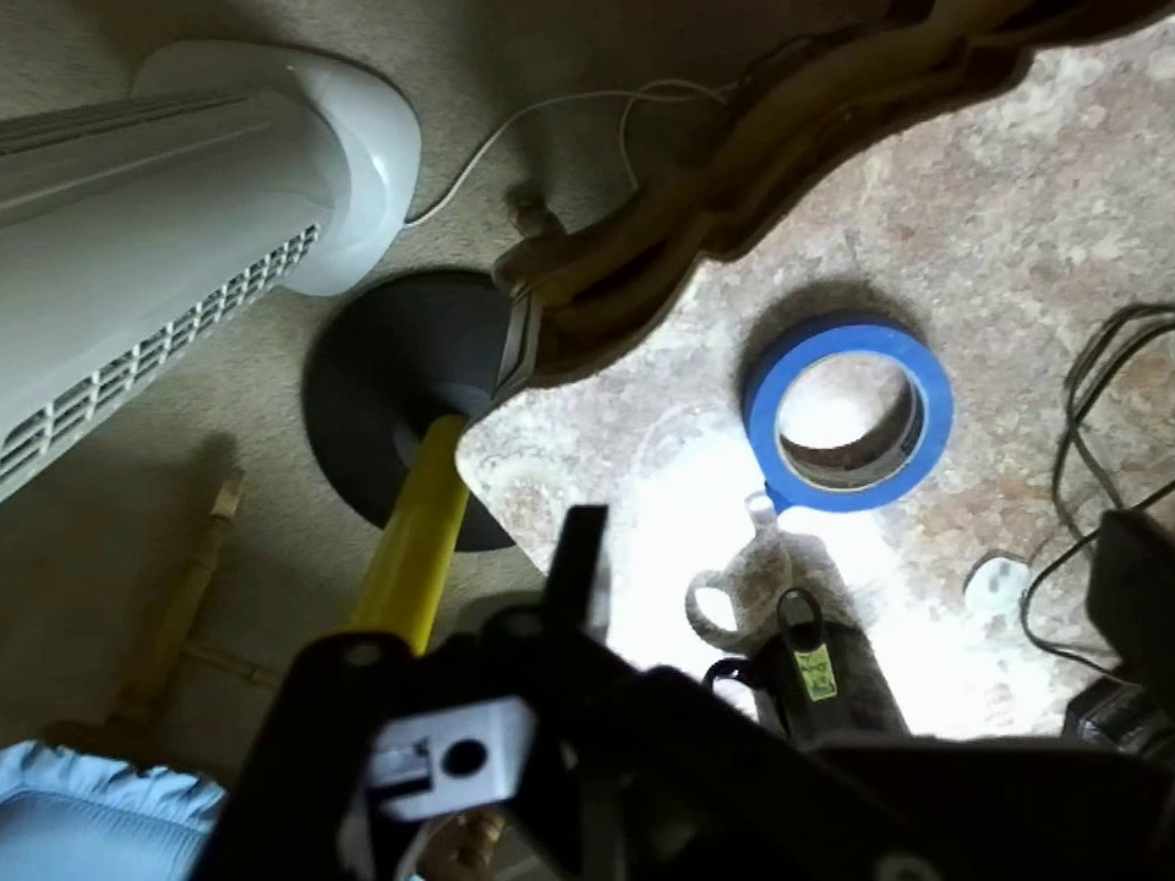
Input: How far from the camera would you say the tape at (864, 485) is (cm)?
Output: 48.5 cm
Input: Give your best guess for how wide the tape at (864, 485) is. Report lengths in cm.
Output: 10.6 cm
